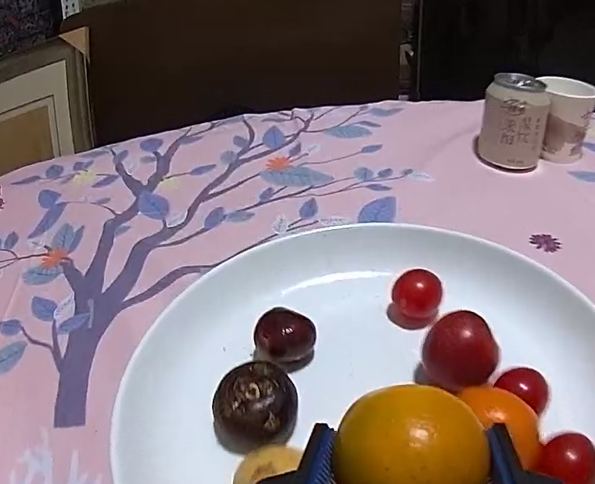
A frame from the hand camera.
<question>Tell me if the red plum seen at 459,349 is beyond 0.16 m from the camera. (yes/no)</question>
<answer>yes</answer>
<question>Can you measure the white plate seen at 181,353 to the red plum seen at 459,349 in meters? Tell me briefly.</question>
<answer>Somewhere around 0.143 m.</answer>
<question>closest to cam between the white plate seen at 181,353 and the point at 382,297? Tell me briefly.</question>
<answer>That's the white plate seen at 181,353.</answer>
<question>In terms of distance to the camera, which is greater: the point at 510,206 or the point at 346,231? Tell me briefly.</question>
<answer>The point at 510,206 lies farther out.</answer>
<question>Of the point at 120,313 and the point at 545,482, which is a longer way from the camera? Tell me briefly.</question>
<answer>Looks like the point at 120,313.</answer>
